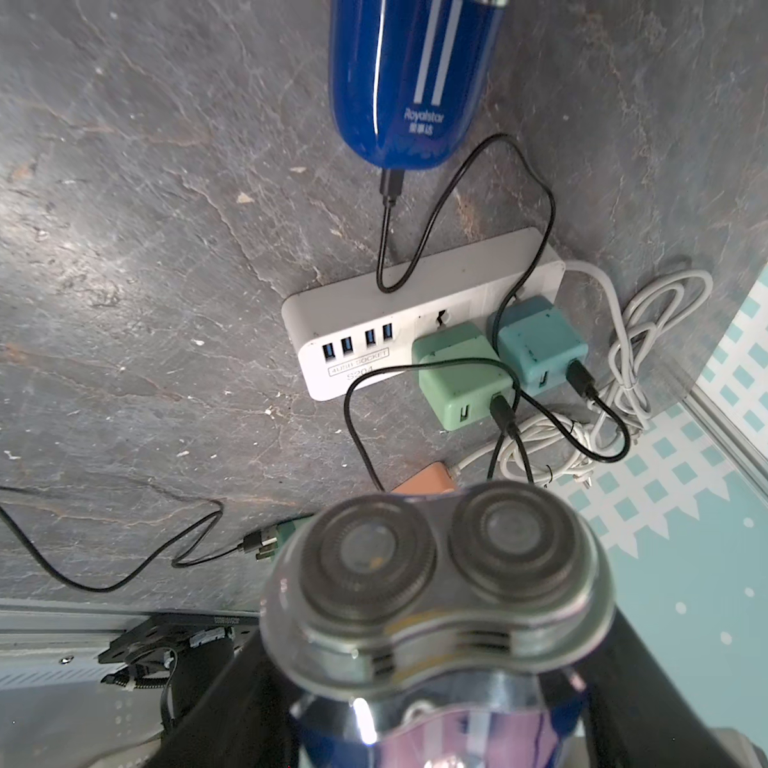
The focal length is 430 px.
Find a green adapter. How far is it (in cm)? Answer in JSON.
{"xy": [457, 388], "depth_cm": 21.7}
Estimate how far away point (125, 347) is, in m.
0.194
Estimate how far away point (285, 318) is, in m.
0.216
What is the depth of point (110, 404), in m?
0.213
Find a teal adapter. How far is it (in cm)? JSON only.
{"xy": [543, 345], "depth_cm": 23.4}
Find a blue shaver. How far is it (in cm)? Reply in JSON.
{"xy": [410, 49], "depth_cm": 13.1}
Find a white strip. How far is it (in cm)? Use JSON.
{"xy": [436, 102], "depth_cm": 14.6}
